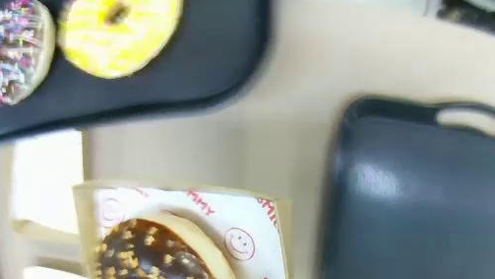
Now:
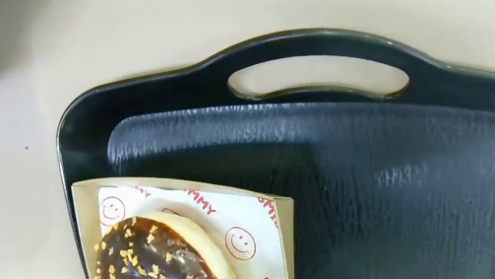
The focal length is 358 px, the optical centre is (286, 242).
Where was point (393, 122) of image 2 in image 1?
[489, 147]
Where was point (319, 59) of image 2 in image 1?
[464, 112]
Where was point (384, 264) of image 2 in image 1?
[477, 217]
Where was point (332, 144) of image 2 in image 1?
[464, 152]
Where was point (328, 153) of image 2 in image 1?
[461, 156]
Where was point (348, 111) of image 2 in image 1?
[472, 139]
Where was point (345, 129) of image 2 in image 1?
[470, 147]
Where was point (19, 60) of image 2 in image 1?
[279, 54]
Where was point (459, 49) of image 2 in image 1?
out of view
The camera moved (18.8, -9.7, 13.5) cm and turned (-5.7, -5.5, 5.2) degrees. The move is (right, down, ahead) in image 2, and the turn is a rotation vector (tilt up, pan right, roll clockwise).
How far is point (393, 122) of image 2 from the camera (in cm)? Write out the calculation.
Match in image 1: (489, 147)
Lens distortion: too large to triangulate
Depth ≈ 16.9 cm
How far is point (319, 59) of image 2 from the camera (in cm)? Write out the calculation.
Match in image 1: (464, 112)
Lens distortion: too large to triangulate
Depth ≈ 15.9 cm
